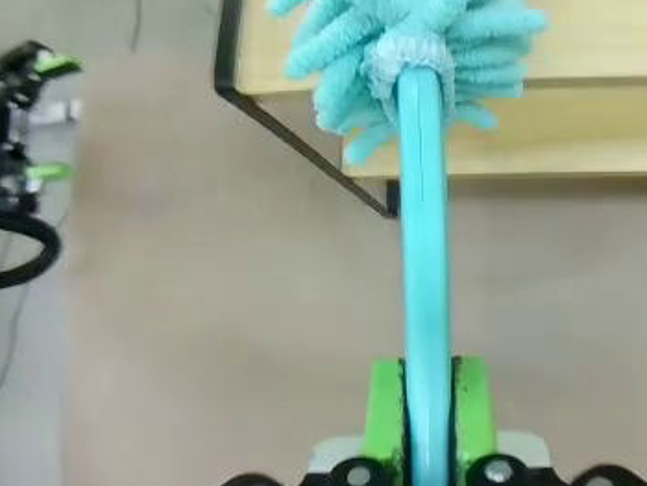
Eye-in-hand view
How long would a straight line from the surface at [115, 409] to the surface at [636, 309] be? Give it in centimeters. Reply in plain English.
56.8 cm or so.
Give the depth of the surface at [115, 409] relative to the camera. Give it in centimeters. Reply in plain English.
Roughly 73.1 cm.
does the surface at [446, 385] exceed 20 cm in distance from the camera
nope
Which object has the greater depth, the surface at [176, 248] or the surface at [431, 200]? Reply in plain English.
The more distant is the surface at [176, 248].
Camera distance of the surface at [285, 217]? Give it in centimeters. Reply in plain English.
69.3 cm from the camera.
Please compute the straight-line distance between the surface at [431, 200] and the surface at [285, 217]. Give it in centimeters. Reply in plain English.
About 56.4 cm.
